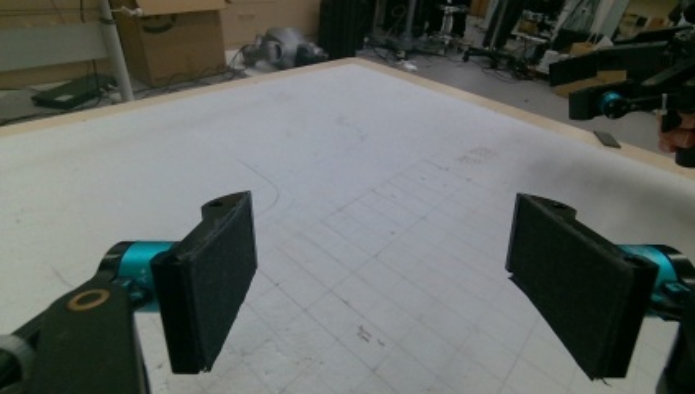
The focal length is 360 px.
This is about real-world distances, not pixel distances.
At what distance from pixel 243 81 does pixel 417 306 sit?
442mm

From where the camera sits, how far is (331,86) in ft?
1.61

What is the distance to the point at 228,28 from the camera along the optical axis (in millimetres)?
2593

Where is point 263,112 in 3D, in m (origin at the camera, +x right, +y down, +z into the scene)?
(-0.095, -0.095, 0.398)

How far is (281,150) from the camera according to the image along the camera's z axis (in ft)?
1.09

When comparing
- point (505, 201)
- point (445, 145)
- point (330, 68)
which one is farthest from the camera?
point (330, 68)

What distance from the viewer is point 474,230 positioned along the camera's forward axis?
26.2 cm

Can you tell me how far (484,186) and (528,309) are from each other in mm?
132

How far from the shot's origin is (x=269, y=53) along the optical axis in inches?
94.02

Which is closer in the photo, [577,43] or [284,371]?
[284,371]

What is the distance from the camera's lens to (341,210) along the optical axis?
26.6 cm

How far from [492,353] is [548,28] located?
390.7 centimetres

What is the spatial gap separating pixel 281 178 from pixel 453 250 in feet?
0.48

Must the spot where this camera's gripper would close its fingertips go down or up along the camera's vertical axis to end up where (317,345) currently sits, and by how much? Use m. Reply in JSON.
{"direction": "down", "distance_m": 0.066}

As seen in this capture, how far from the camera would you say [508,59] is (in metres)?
3.29

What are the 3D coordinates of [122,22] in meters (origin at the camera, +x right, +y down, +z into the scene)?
(-1.243, -0.963, 1.943)

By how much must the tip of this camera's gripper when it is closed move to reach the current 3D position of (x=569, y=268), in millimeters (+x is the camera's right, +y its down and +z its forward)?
(39, 8, -36)

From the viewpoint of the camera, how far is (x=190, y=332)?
6.8cm

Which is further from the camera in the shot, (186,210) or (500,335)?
(186,210)

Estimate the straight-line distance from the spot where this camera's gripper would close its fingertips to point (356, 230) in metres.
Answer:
0.14

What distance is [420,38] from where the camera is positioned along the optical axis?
11.236ft

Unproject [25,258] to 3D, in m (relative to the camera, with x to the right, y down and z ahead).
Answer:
(-0.185, 0.035, 0.202)

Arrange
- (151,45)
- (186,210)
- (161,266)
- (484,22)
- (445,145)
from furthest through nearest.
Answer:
(484,22) → (151,45) → (445,145) → (186,210) → (161,266)

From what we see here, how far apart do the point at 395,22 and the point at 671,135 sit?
352.0 cm

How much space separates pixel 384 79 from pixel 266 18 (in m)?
2.65

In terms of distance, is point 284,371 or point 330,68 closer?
point 284,371

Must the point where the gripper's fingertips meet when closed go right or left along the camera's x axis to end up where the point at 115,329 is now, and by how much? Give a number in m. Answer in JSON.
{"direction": "left", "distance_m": 0.045}
